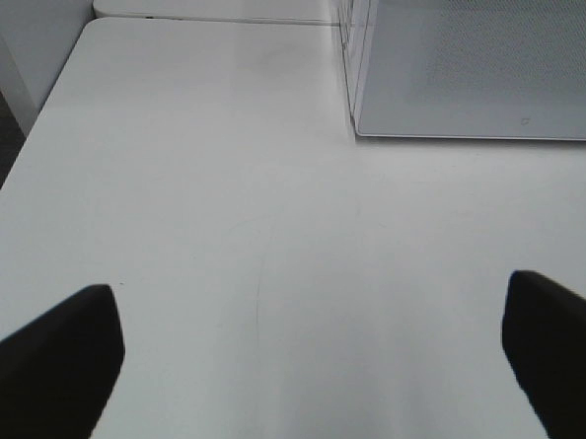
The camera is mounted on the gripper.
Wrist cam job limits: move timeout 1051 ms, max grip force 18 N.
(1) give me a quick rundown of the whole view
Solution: The view is mostly an empty, pale white-grey surface. A flat grey panel or block sits at the top right, with a thin pale edge along the top of the surface. Two dark rounded gripper fingers come in from the lower left and lower right.
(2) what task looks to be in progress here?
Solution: No clear task visible
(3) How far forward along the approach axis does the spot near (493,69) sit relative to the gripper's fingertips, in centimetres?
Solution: 38.1 centimeters
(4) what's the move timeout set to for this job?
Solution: The move timeout is 1051 ms.
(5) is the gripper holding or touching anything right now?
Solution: Nothing, it's open and empty
